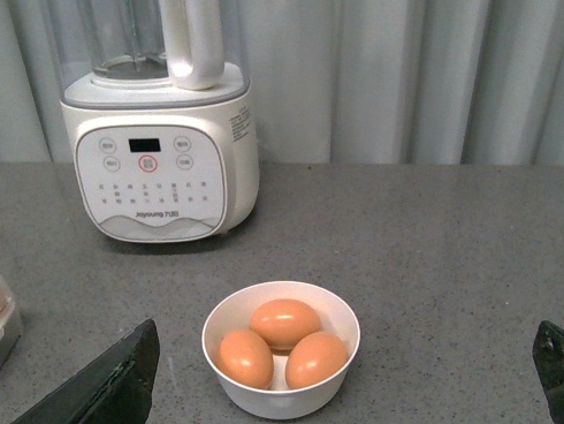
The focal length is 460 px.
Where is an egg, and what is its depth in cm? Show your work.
Location: (282, 320)
Endpoints: (262, 336), (308, 305)
Apparent span = √((308 − 262)² + (336 − 305)²) = 55 px
Physical span ≈ 4.5 cm
Depth = focal length × physical span / apparent span = 460 × 4.5 / 55 = 37.6 cm
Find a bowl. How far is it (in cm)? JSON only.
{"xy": [277, 402], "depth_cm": 31.5}
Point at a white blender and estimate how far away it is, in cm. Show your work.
Location: (154, 82)
Endpoints: (61, 101), (247, 75)
Apparent span = √((247 − 61)² + (101 − 75)²) = 188 px
Physical span ≈ 19.1 cm
Depth = focal length × physical span / apparent span = 460 × 19.1 / 188 = 46.7 cm
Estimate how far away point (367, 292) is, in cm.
46.1
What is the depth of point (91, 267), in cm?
50.2
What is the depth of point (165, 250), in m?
0.532
